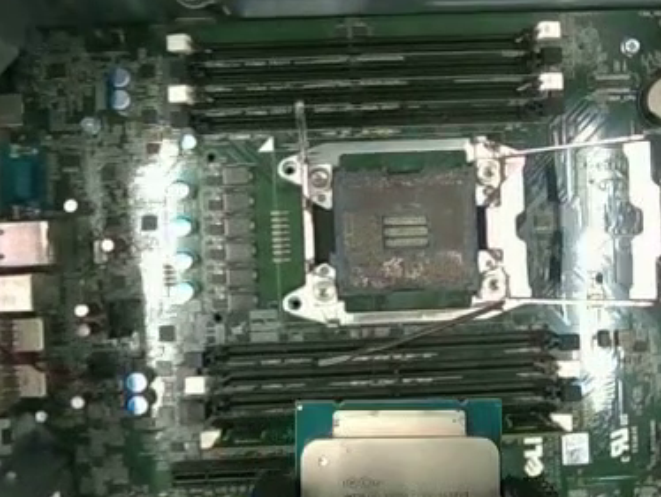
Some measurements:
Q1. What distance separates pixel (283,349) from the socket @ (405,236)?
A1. 6.9 centimetres

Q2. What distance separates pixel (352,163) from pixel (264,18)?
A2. 7.2 centimetres

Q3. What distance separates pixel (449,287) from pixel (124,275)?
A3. 13.6 centimetres

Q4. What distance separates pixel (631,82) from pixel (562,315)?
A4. 10.4 centimetres

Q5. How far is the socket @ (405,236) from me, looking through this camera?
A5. 29.1 centimetres

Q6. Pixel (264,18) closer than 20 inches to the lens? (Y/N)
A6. Y

